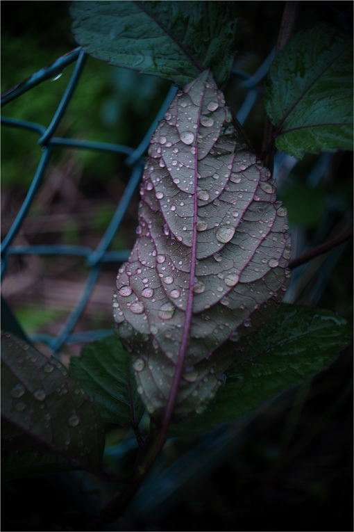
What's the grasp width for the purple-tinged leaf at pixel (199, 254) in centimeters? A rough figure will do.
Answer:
5 centimetres
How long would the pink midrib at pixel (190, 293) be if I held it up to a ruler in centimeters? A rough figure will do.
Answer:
11 centimetres
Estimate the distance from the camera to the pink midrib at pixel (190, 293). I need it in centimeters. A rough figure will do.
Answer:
16 centimetres
